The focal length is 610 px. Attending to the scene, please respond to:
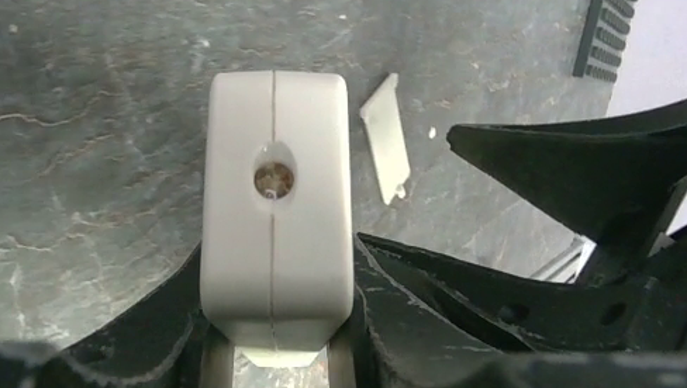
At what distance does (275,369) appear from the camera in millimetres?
255

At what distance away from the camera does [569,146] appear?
0.243m

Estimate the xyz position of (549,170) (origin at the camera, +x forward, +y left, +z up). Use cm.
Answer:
(25.8, -8.4, 1.0)

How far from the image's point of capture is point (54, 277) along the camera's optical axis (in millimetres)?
151

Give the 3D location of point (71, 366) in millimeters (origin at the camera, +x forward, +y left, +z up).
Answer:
(40, 18, -12)

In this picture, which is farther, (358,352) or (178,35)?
(178,35)

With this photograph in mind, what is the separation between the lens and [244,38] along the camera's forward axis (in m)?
0.183

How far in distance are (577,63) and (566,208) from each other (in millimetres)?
306

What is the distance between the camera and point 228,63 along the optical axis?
181 mm

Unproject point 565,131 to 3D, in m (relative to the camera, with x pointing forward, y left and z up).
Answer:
(0.243, -0.086, 0.025)

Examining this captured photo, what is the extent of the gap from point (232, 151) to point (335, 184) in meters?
0.014

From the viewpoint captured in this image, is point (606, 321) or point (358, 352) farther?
point (606, 321)

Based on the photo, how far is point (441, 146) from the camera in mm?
336

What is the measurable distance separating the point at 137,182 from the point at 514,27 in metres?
0.289

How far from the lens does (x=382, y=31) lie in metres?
0.250

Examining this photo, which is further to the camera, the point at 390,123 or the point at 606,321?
the point at 390,123

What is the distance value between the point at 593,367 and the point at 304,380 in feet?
0.842

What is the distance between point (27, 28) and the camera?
125 millimetres

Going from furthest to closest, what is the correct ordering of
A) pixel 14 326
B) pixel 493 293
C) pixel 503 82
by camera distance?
pixel 503 82 > pixel 493 293 > pixel 14 326

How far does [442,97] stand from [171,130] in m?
0.184

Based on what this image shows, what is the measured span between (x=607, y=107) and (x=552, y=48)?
27.2cm

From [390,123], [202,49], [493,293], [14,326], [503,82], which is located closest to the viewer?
[14,326]

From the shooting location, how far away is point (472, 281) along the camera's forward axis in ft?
0.662
